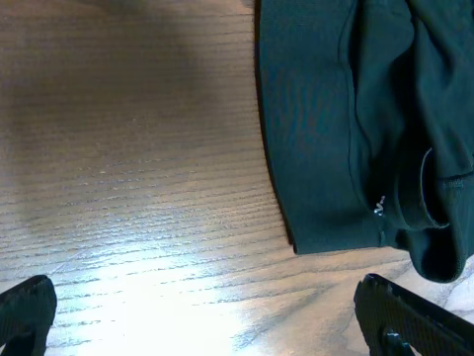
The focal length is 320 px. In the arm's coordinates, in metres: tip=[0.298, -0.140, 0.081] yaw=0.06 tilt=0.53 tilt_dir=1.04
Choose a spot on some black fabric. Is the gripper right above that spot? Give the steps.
Black fabric: pixel (389, 73)
Where the gripper would land: (155, 234)
Error right in the image ≈ 0.151 m
Error up in the image ≈ 0.102 m
Image right, in the arm's axes = (cos(yaw), sin(yaw)) = (cos(0.06), sin(0.06)) = (0.998, 0.060)
Image up, in the arm's axes = (-sin(yaw), cos(yaw)) = (-0.060, 0.998)
Move = error right × image right + error up × image up = 0.151 × (0.998, 0.060) + 0.102 × (-0.060, 0.998) = (0.145, 0.111) m
New position = tip + move = (0.298, -0.140) + (0.145, 0.111) = (0.443, -0.029) m
Distance to move = √(0.145² + 0.111²) = 0.183 m
Lined up (within 0.02 m)? 0.183 ≥ 0.02, so no
